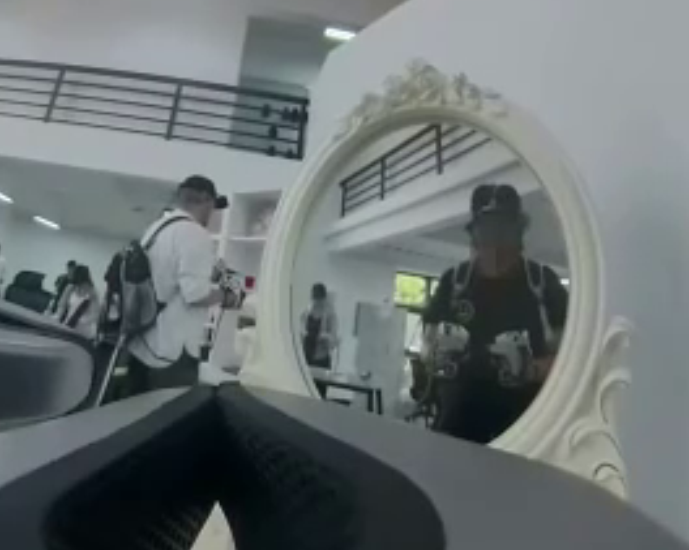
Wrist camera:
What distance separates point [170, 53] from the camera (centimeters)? 341.8 cm
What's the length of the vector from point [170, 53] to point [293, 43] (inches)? 59.2 in
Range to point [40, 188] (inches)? 138.4 in
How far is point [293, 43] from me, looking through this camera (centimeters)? 414.0 cm
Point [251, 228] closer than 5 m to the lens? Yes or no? yes
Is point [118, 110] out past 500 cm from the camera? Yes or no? no
